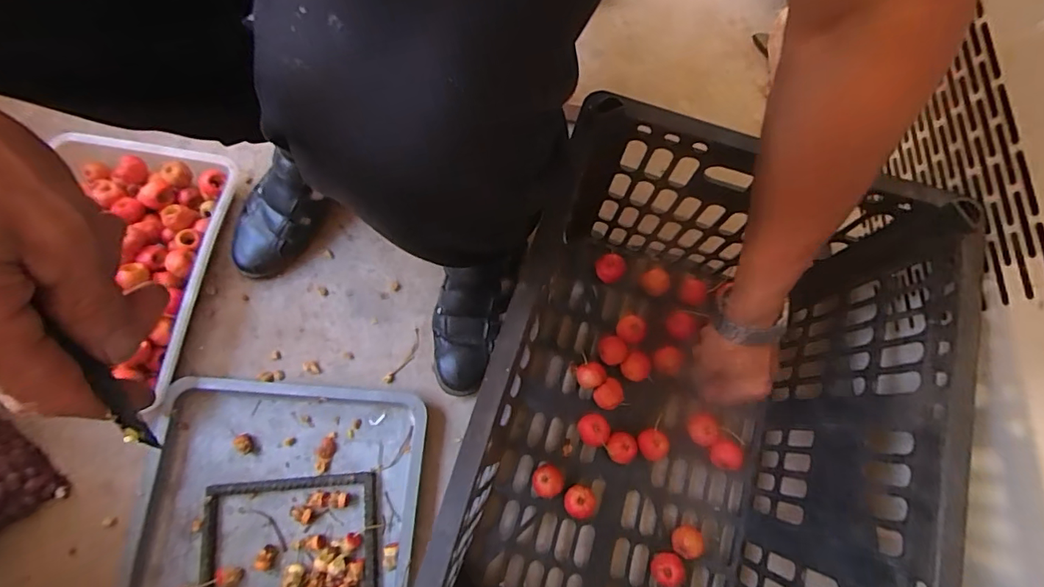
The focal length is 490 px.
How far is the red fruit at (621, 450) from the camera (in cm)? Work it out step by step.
Edges: (605, 447), (638, 447)
Physical span ≈ 3.8 cm
Span in the image = 638 - 605 = 33 px
Distance = focal length * physical span / span in the image = 490 * 3.8 / 33 = 56.4 cm
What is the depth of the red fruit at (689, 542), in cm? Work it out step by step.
Edges: (687, 524), (687, 560)
Physical span ≈ 3.9 cm
Span in the image = 560 - 524 = 36 px
Distance = focal length * physical span / span in the image = 490 * 3.9 / 36 = 53.1 cm
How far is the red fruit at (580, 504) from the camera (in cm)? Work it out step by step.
Edges: (581, 484), (581, 520)
Physical span ≈ 3.9 cm
Span in the image = 520 - 484 = 36 px
Distance = focal length * physical span / span in the image = 490 * 3.9 / 36 = 53.1 cm
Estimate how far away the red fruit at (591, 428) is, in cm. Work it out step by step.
Edges: (594, 412), (594, 446)
Physical span ≈ 3.9 cm
Span in the image = 446 - 412 = 34 px
Distance = focal length * physical span / span in the image = 490 * 3.9 / 34 = 56.2 cm
